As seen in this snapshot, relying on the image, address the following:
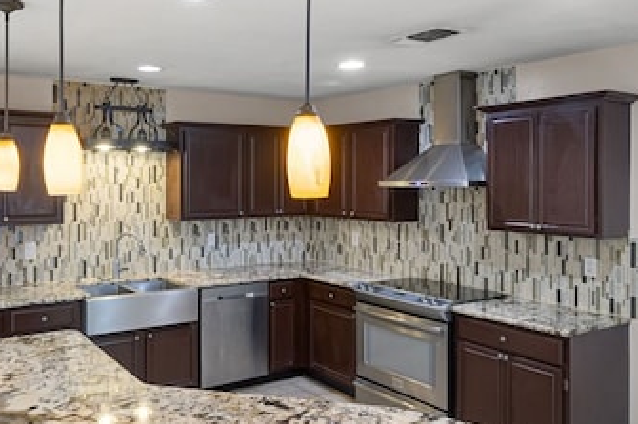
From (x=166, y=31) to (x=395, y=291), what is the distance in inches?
93.8

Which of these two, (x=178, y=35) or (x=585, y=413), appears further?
(x=585, y=413)

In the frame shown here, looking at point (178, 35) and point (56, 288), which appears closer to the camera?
point (178, 35)

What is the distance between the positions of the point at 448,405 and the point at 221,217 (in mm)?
2133

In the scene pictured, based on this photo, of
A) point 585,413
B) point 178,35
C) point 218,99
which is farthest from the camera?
point 218,99

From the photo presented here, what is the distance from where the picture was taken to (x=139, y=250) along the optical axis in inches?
185

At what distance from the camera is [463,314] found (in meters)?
3.91

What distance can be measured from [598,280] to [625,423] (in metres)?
0.79

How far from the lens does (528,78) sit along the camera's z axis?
4.15 meters

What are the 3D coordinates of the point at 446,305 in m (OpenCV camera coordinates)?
(0.76, 0.57, 3.96)

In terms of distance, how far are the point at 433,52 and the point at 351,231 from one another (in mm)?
2186

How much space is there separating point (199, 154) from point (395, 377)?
218 cm

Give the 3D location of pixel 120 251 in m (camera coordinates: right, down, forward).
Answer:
(-1.58, 0.32, 4.58)

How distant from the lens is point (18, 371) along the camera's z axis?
7.07 feet

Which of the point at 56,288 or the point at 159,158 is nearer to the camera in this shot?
the point at 56,288

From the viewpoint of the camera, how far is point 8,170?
84.2 inches

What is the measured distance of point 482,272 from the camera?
4.51 m

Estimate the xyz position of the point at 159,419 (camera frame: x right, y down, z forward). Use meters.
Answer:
(-0.49, 0.63, 1.79)

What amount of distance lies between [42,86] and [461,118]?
303 centimetres

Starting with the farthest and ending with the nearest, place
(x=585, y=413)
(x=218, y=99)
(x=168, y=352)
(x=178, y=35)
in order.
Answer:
(x=218, y=99) → (x=168, y=352) → (x=585, y=413) → (x=178, y=35)

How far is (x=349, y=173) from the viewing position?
5.06 m

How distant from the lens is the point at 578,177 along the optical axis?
3.62m

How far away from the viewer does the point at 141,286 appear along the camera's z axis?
4485 millimetres
